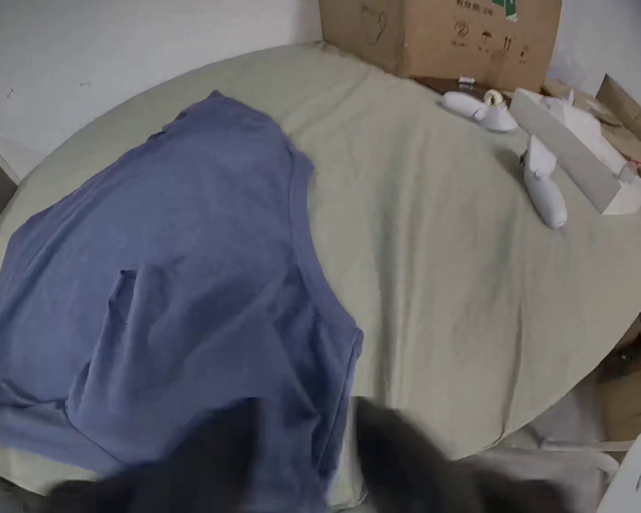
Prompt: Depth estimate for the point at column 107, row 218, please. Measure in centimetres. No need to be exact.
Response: 28 cm.

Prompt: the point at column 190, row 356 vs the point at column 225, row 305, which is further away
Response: The point at column 225, row 305.

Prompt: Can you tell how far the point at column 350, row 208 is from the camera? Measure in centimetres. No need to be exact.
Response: 25 cm.

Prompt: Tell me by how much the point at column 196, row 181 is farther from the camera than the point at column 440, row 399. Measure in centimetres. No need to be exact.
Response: 14 cm.

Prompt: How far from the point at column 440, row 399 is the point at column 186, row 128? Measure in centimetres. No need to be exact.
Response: 49 cm.

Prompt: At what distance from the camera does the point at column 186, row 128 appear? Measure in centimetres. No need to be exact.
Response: 37 cm.

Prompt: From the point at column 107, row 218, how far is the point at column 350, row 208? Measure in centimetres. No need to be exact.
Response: 32 cm.

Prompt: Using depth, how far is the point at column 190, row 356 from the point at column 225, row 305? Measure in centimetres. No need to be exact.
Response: 5 cm.

